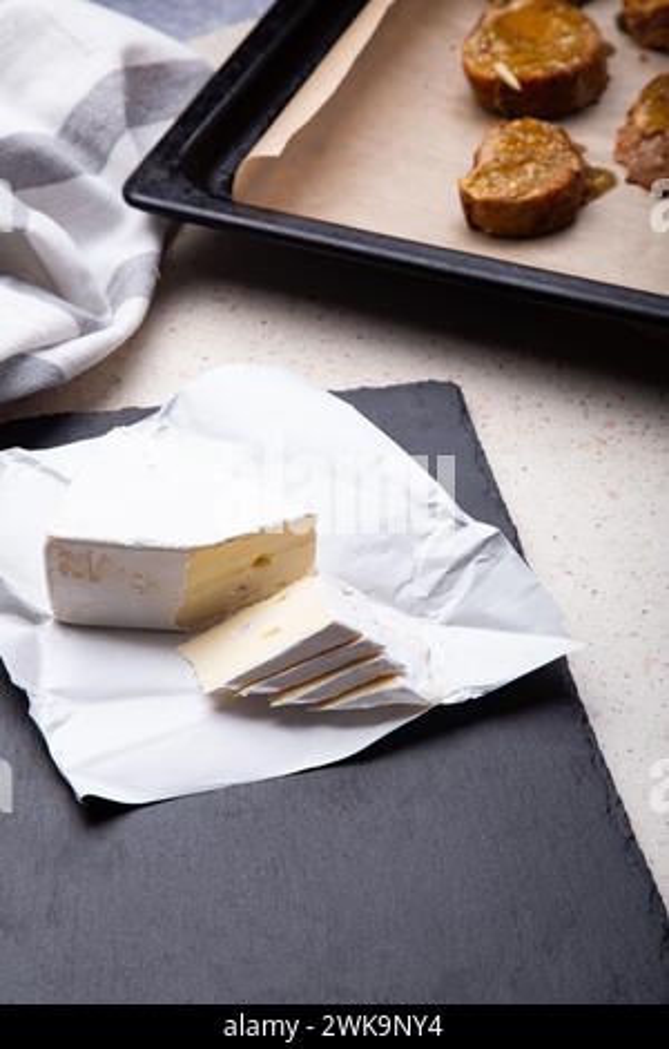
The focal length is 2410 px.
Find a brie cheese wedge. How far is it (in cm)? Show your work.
Position in the image: (170, 539)
Edges: (47, 543), (313, 532)
Span in pixels = sqrt((313 - 47)**2 + (543 - 532)**2) = 266 px
Real span ~ 9.3 cm
Distance = focal length * real span / span in pixels = 2410 * 9.3 / 266 = 84.3 cm
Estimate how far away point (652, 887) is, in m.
0.788
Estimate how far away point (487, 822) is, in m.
0.805
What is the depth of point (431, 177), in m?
1.024
